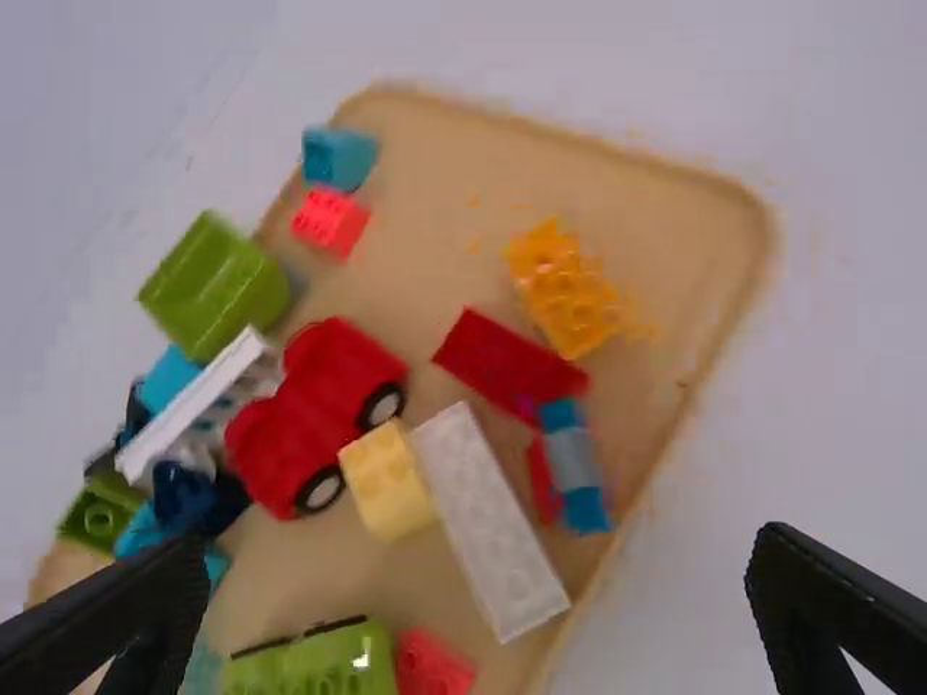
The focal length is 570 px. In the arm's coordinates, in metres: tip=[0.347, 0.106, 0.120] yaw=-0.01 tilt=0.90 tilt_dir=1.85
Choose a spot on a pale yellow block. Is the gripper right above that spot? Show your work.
Pale yellow block: at (386, 479)
Spot straight below the gripper: (603, 574)
Offset right in the picture ~ -0.088 m
Offset up in the picture ~ 0.040 m
Picture right, in the arm's axes = (cos(yaw), sin(yaw)) = (cos(-0.01), sin(-0.01)) = (1.000, -0.010)
Picture up, in the arm's axes = (-sin(yaw), cos(yaw)) = (0.010, 1.000)
Move = offset right * picture right + offset up * picture up = -0.088 * (1.000, -0.010) + 0.040 * (0.010, 1.000) = (-0.088, 0.041) m
New position = tip + move = (0.347, 0.106) + (-0.088, 0.041) = (0.259, 0.147) m
Distance to move = sqrt((-0.088)**2 + 0.041**2) = 0.097 m
Lined up (within 0.02 m)? 0.097 >= 0.02, so no
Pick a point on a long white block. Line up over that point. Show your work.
Long white block: at (490, 521)
Spot straight below the gripper: (603, 574)
Offset right in the picture ~ -0.042 m
Offset up in the picture ~ 0.021 m
Picture right, in the arm's axes = (cos(yaw), sin(yaw)) = (cos(-0.01), sin(-0.01)) = (1.000, -0.010)
Picture up, in the arm's axes = (-sin(yaw), cos(yaw)) = (0.010, 1.000)
Move = offset right * picture right + offset up * picture up = -0.042 * (1.000, -0.010) + 0.021 * (0.010, 1.000) = (-0.042, 0.021) m
New position = tip + move = (0.347, 0.106) + (-0.042, 0.021) = (0.305, 0.127) m
Distance to move = sqrt((-0.042)**2 + 0.021**2) = 0.047 m
Already lined up (within 0.02 m)? 0.047 >= 0.02, so no
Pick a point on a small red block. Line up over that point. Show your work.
Small red block: at (333, 220)
Spot straight below the gripper: (603, 574)
Offset right in the picture ~ -0.130 m
Offset up in the picture ~ 0.185 m
Picture right, in the arm's axes = (cos(yaw), sin(yaw)) = (cos(-0.01), sin(-0.01)) = (1.000, -0.010)
Picture up, in the arm's axes = (-sin(yaw), cos(yaw)) = (0.010, 1.000)
Move = offset right * picture right + offset up * picture up = -0.130 * (1.000, -0.010) + 0.185 * (0.010, 1.000) = (-0.128, 0.186) m
New position = tip + move = (0.347, 0.106) + (-0.128, 0.186) = (0.219, 0.292) m
Distance to move = sqrt((-0.128)**2 + 0.186**2) = 0.226 m
Already lined up (within 0.02 m)? 0.226 >= 0.02, so no
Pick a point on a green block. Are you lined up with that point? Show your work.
Green block: at (217, 285)
Spot straight below the gripper: (603, 574)
Offset right in the picture ~ -0.186 m
Offset up in the picture ~ 0.145 m
Picture right, in the arm's axes = (cos(yaw), sin(yaw)) = (cos(-0.01), sin(-0.01)) = (1.000, -0.010)
Picture up, in the arm's axes = (-sin(yaw), cos(yaw)) = (0.010, 1.000)
Move = offset right * picture right + offset up * picture up = -0.186 * (1.000, -0.010) + 0.145 * (0.010, 1.000) = (-0.185, 0.147) m
New position = tip + move = (0.347, 0.106) + (-0.185, 0.147) = (0.162, 0.253) m
Distance to move = sqrt((-0.185)**2 + 0.147**2) = 0.236 m
Lined up (within 0.02 m)? 0.236 >= 0.02, so no
